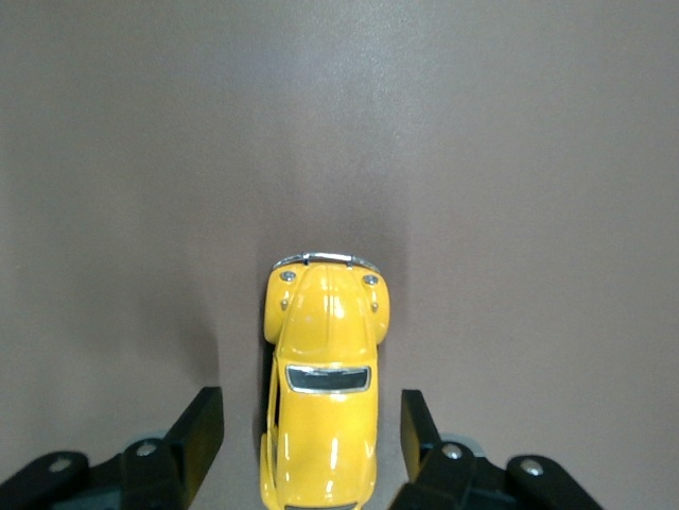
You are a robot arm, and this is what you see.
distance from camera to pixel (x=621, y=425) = 20 centimetres
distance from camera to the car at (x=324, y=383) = 14 centimetres
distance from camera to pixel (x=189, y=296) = 16 centimetres
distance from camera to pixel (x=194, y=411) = 14 centimetres
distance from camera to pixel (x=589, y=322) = 19 centimetres
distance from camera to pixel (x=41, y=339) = 15 centimetres
